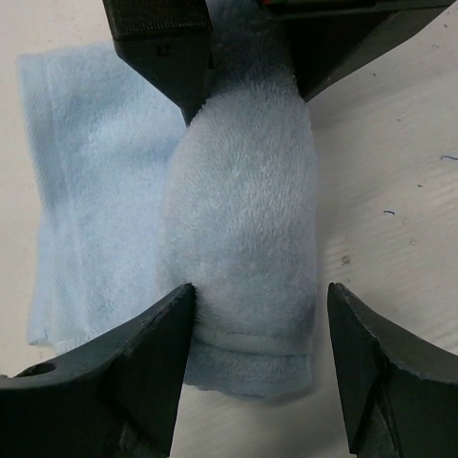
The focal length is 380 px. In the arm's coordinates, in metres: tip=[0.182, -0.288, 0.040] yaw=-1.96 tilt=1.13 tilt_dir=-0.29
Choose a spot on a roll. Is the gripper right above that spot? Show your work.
Roll: at (243, 219)
Spot straight below the gripper: (252, 297)
Error right in the image ≈ 0.002 m
Error up in the image ≈ 0.024 m
Image right, in the arm's axes = (cos(yaw), sin(yaw)) = (cos(-1.96), sin(-1.96)) = (-0.379, -0.925)
Image up, in the arm's axes = (-sin(yaw), cos(yaw)) = (0.925, -0.379)
Move = error right × image right + error up × image up = 0.002 × (-0.379, -0.925) + 0.024 × (0.925, -0.379) = (0.021, -0.011) m
Target = tip + move = (0.182, -0.288) + (0.021, -0.011) = (0.203, -0.299) m
Length of the move = √(0.021² + (-0.011)²) = 0.024 m
Lined up (within 0.02 m)? 0.024 ≥ 0.02, so no
